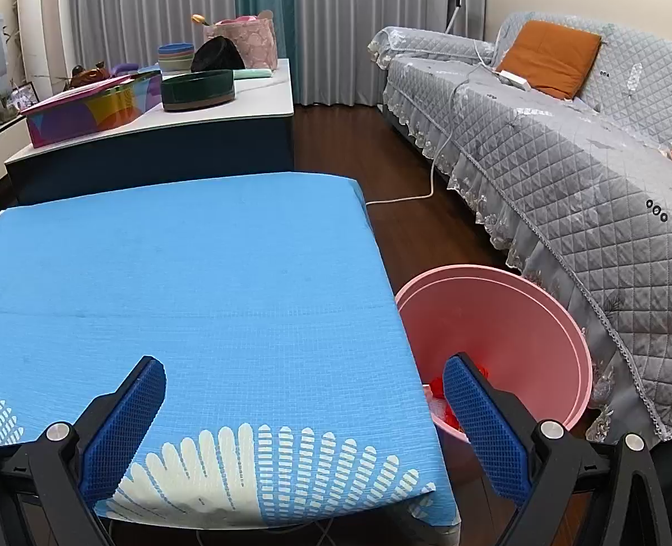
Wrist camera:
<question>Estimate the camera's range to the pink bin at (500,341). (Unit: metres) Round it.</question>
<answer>0.44 metres</answer>
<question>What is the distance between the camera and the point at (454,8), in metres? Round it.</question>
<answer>1.73 metres</answer>
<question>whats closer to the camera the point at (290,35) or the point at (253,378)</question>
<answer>the point at (253,378)</answer>
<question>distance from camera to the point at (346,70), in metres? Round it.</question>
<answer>2.05 metres</answer>
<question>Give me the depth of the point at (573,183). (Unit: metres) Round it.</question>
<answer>0.53 metres</answer>
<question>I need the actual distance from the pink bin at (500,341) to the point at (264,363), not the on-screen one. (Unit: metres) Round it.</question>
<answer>0.34 metres</answer>
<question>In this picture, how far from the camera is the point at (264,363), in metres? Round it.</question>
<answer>0.26 metres</answer>
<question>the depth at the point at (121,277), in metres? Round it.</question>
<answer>0.33 metres</answer>
